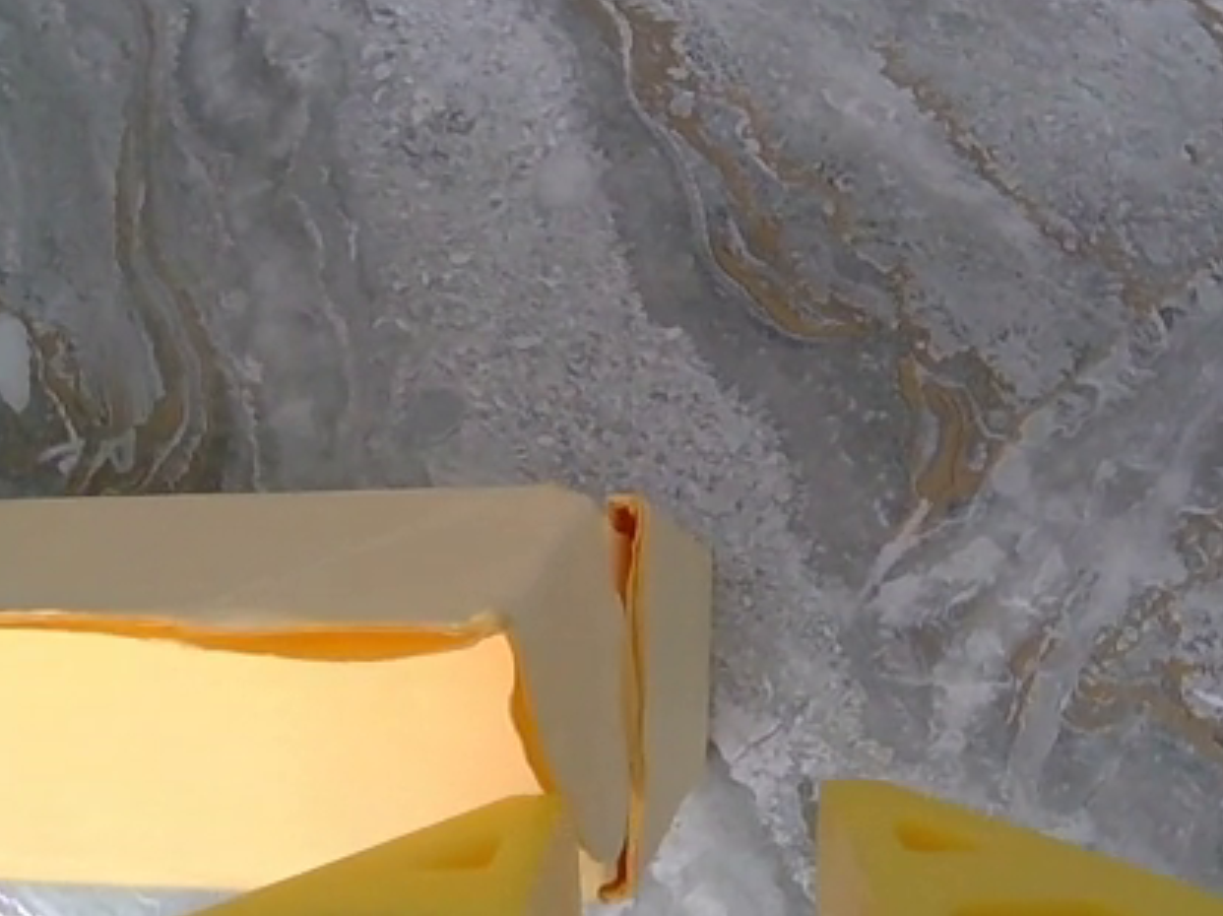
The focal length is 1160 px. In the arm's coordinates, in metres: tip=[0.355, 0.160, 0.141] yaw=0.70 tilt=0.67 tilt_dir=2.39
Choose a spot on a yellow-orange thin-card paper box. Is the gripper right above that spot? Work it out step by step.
Yellow-orange thin-card paper box: pixel (137, 689)
Spot straight below the gripper: (754, 738)
Error right in the picture ~ -0.054 m
Error up in the picture ~ 0.012 m
Picture right, in the arm's axes = (cos(yaw), sin(yaw)) = (cos(0.70), sin(0.70)) = (0.765, 0.644)
Picture up, in the arm's axes = (-sin(yaw), cos(yaw)) = (-0.644, 0.765)
Move = error right * picture right + error up * picture up = -0.054 * (0.765, 0.644) + 0.012 * (-0.644, 0.765) = (-0.049, -0.026) m
Target = tip + move = (0.355, 0.160) + (-0.049, -0.026) = (0.306, 0.134) m
Length of the move = sqrt((-0.049)**2 + (-0.026)**2) = 0.055 m
Lined up (within 0.02 m)? 0.055 >= 0.02, so no
